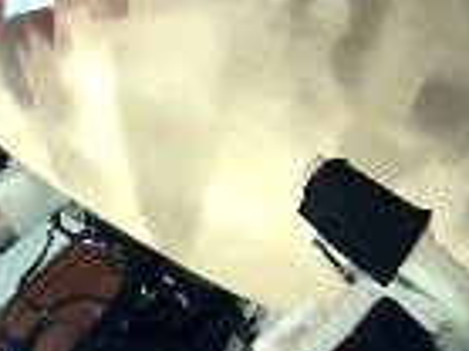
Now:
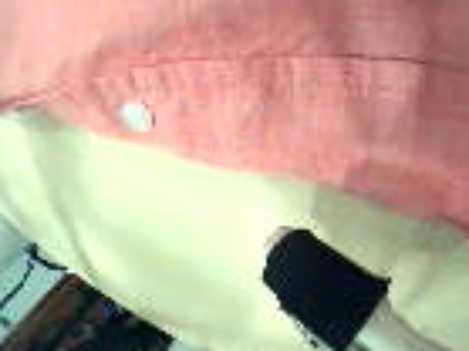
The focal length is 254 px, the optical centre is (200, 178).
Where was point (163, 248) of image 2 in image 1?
[414, 178]
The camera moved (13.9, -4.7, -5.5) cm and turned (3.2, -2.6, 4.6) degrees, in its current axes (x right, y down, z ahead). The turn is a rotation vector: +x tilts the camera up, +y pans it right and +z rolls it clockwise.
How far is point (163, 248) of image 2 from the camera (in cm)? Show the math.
In image 1: (414, 178)
Lens distortion: too large to triangulate
Depth by eye ≈ 15.7 cm
